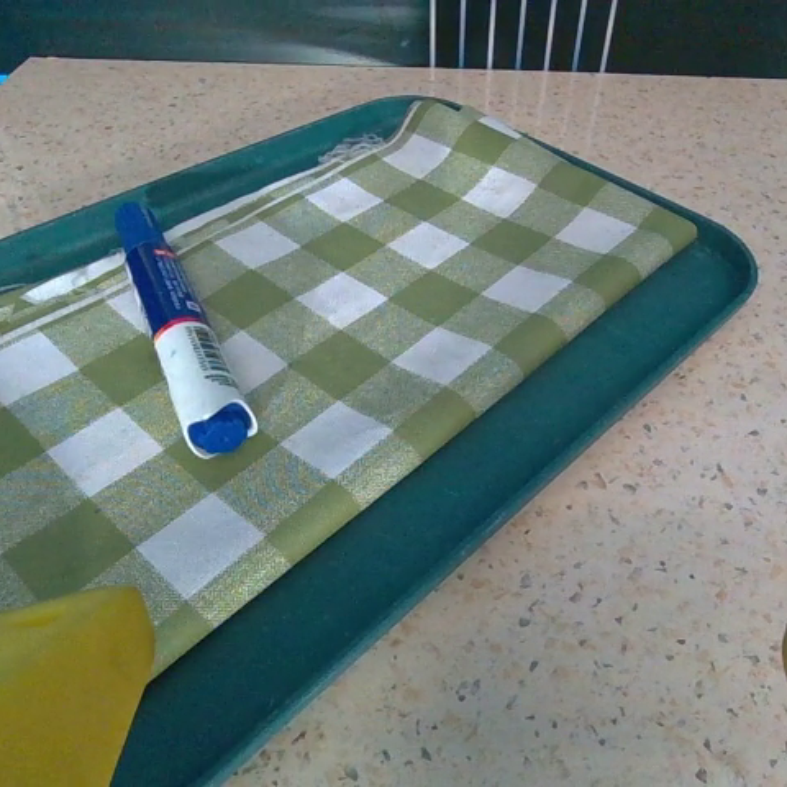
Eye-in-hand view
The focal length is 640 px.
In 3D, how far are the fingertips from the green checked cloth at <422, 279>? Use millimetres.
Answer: 175
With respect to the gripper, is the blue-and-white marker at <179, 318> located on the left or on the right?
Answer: left
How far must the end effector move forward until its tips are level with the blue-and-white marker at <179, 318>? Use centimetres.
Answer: 12.5
